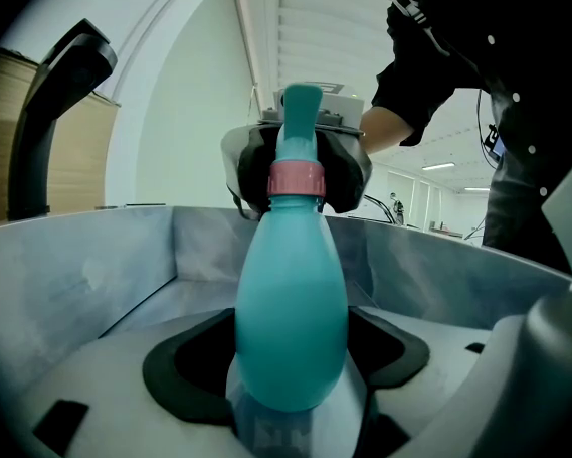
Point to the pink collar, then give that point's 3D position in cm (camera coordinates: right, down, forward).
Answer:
(297, 179), at (0.5, -2.2, 6.7)

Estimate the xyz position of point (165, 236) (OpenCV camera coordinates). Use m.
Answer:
(-0.216, 0.011, 0.232)

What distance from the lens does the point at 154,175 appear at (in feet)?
1.54

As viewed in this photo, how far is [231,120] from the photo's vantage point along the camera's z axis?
1128 millimetres

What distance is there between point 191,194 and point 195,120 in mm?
415

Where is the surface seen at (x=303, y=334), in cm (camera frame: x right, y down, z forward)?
(0.7, 4.7, 5.9)

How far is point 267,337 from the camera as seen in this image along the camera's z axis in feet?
0.20

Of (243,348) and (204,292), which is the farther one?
(204,292)

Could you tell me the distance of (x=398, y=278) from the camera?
0.644 feet

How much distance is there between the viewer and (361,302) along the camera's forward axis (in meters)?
0.24

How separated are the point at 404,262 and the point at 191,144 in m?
0.98

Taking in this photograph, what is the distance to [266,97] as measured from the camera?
214.0 centimetres

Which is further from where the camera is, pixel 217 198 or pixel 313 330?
pixel 217 198

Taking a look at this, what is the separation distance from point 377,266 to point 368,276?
3.7 centimetres

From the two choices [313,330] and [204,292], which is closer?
[313,330]

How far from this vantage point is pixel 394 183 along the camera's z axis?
339.4cm

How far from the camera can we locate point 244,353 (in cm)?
6.5

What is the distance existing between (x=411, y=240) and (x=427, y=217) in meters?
4.80

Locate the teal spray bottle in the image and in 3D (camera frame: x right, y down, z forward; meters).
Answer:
(291, 310), at (0.002, 0.035, 0.060)
